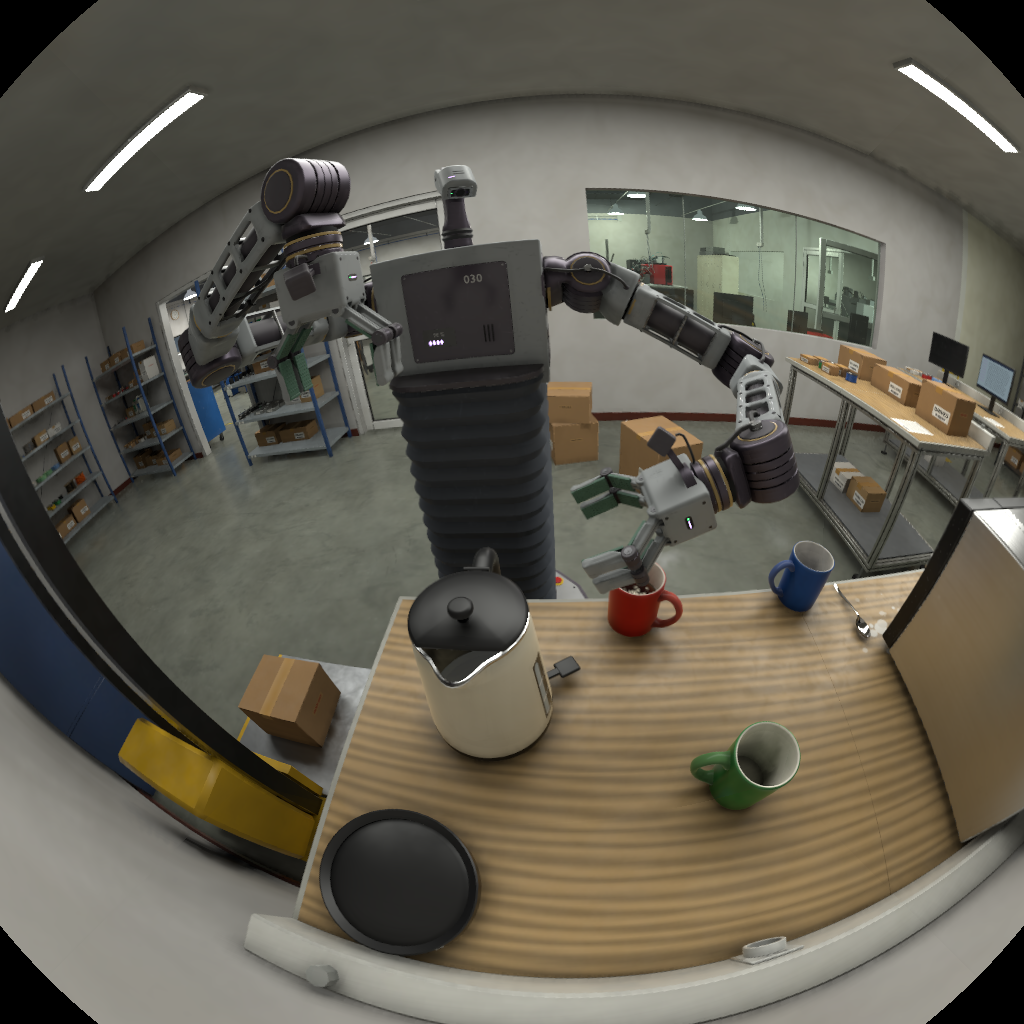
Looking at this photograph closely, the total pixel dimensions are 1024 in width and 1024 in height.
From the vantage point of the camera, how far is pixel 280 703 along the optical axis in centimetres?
103.2

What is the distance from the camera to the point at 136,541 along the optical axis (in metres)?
2.53

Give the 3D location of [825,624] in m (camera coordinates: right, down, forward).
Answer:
(0.523, 0.188, 0.498)

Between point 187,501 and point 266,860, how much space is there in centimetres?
355.1

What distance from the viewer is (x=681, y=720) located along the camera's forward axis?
0.43 meters

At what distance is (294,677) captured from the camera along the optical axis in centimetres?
112.1

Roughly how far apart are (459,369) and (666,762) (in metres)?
0.77

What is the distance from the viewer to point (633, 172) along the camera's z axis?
2.15m

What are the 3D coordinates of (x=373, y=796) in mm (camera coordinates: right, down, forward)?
(-169, 348, 378)

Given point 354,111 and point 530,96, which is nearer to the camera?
point 354,111

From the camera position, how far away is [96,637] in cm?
37.6

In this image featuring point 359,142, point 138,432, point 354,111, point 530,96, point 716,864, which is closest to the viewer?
point 716,864

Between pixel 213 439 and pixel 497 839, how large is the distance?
6303mm

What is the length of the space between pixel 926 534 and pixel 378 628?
3504 mm

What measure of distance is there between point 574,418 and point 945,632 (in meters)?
2.46

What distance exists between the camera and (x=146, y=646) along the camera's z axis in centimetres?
155.2

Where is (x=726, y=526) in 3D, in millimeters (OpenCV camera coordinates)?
(1226, 83, 2041)

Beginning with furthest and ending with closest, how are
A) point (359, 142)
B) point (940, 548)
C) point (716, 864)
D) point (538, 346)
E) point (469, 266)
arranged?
point (359, 142) → point (538, 346) → point (469, 266) → point (940, 548) → point (716, 864)

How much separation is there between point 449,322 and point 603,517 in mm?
1697

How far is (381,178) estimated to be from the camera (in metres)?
2.30

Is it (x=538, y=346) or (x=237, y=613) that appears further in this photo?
(x=237, y=613)

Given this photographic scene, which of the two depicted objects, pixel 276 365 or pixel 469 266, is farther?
pixel 469 266

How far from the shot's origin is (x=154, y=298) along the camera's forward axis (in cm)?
281.0
